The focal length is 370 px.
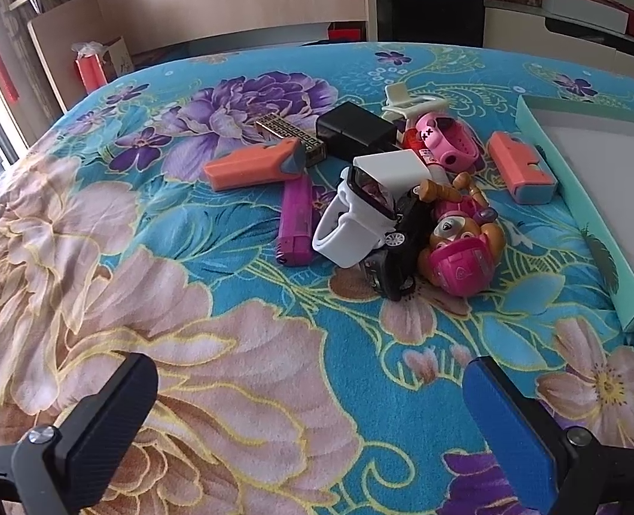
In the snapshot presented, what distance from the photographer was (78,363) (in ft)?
0.581

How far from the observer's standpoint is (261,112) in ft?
1.121

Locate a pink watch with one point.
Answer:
(448,137)

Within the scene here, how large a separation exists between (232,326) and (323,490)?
0.309ft

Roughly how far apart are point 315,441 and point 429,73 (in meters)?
0.387

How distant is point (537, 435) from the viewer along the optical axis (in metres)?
0.068

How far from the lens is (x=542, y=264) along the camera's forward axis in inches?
7.53

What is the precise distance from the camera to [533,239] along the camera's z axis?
0.205 m

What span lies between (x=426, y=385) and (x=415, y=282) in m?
0.061

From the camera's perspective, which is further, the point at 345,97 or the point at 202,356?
the point at 345,97

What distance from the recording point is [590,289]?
0.175 metres

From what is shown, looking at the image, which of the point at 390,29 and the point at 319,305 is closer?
the point at 319,305

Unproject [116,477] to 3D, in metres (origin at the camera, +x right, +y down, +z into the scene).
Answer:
(-0.095, 0.107, 0.135)

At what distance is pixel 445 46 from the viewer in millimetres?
423

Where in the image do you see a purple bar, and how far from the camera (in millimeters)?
[294, 218], 221 millimeters

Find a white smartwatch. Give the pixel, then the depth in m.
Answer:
(353,218), 0.166 m

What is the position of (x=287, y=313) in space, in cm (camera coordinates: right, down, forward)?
(-1.5, 2.9, 18.6)

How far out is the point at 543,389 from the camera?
0.470 feet

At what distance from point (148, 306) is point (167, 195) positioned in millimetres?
103

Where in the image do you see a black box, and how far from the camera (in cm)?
[356, 131], 25.9 cm

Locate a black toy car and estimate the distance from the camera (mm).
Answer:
(393, 261), 174 mm

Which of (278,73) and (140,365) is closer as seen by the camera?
(140,365)

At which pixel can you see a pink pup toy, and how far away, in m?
[460,252], 0.163 m
